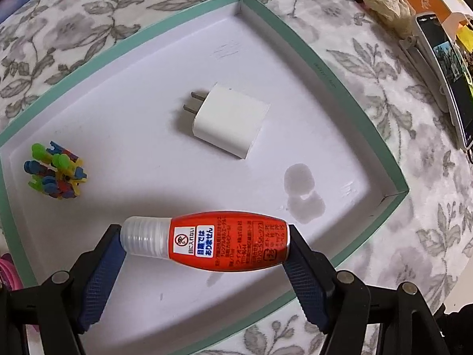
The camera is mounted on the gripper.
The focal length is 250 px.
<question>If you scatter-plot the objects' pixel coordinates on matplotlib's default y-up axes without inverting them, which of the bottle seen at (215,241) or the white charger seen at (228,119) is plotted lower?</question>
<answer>the white charger</answer>
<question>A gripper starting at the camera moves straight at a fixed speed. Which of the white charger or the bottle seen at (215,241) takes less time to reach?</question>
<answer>the bottle</answer>
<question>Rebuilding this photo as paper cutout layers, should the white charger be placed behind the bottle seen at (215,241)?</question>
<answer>yes</answer>
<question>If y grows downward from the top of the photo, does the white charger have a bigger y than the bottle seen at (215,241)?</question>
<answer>no</answer>
